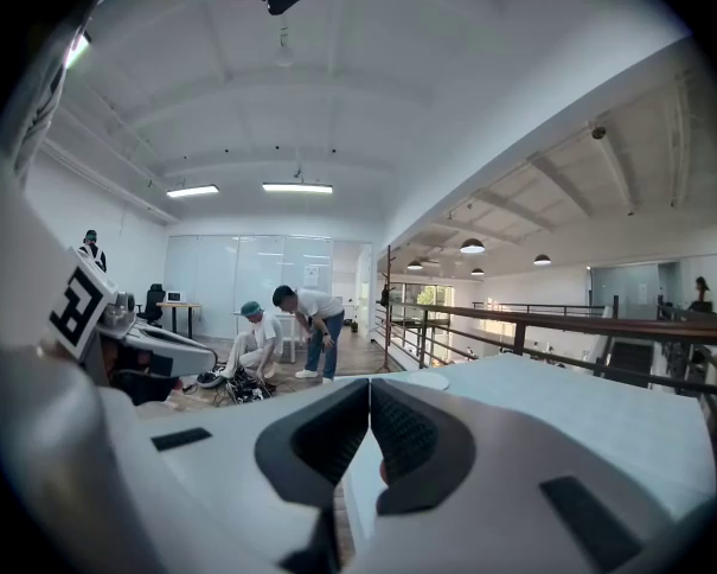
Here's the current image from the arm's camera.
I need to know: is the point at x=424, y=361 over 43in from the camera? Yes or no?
yes
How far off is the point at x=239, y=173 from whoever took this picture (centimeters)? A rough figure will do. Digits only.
302
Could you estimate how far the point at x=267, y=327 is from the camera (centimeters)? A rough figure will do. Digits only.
180
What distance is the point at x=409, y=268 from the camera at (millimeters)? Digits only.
5554
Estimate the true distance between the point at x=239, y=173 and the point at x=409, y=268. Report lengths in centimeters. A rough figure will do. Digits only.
511
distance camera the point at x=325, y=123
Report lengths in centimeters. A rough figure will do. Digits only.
220
